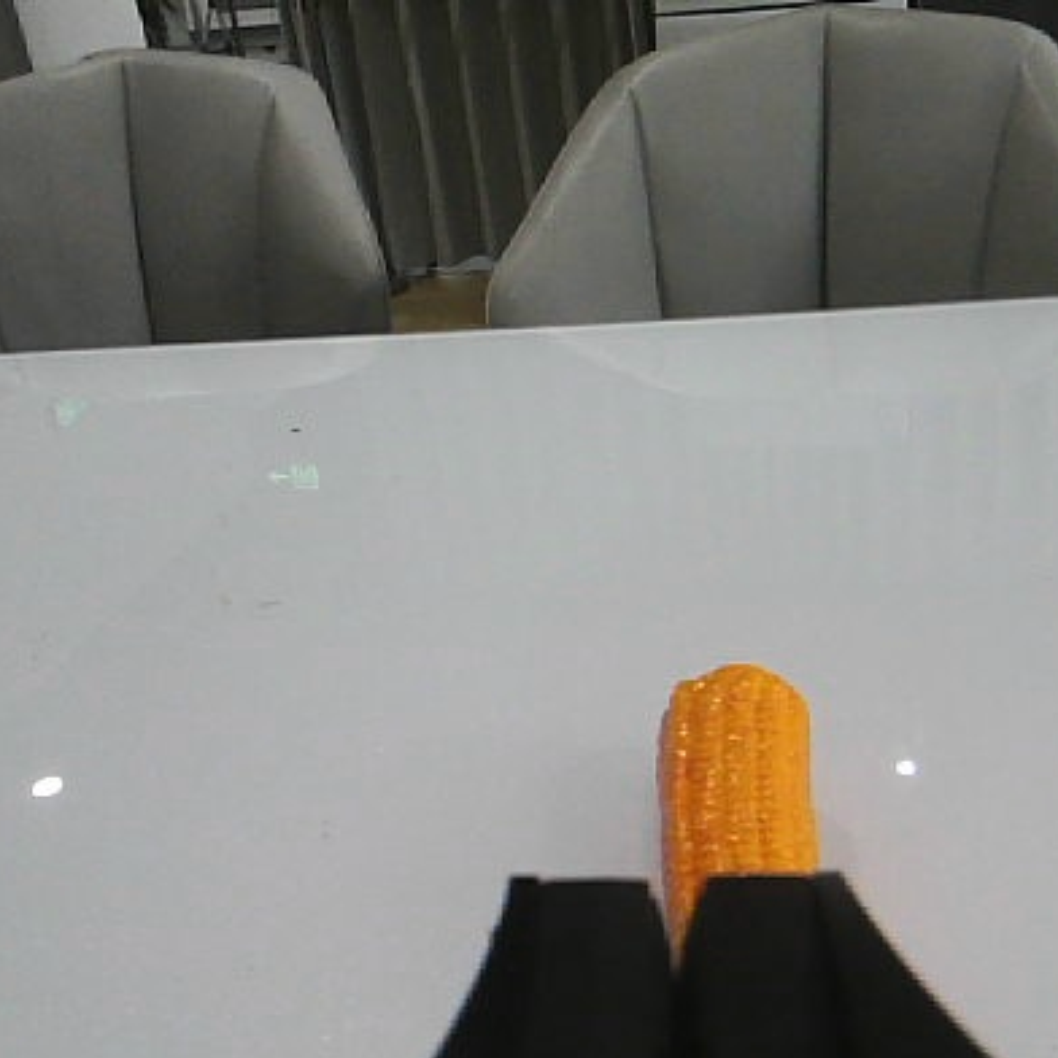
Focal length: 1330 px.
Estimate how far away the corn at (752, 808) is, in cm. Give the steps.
Actual size ≈ 4.2 cm
Opposite edges: (660, 813), (814, 805)
Size in pixels = √((814 - 660)² + (813 - 805)²) = 154 px
Depth = focal length · actual size / size in pixels = 1330 · 4.2 / 154 = 36.3 cm
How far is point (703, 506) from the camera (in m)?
0.62
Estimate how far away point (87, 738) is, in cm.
48.6
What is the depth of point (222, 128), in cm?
113.6
